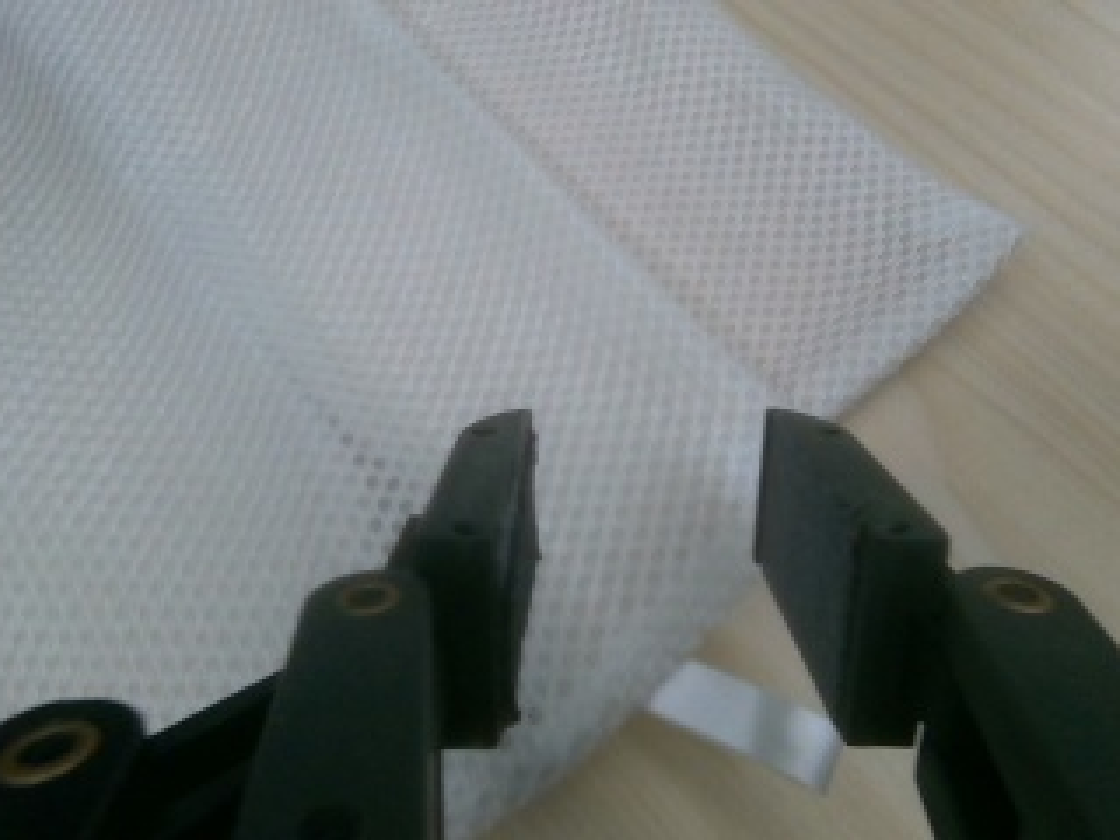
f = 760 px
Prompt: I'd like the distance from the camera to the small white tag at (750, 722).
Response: The estimated depth of the small white tag at (750, 722) from the camera is 14.4 centimetres.

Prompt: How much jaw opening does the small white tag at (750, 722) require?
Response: From the image, the width of the small white tag at (750, 722) is estimated at 1.2 centimetres.

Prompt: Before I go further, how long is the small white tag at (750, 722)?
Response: In the real world, the longest dimension of the small white tag at (750, 722) is about 3.4 centimetres.

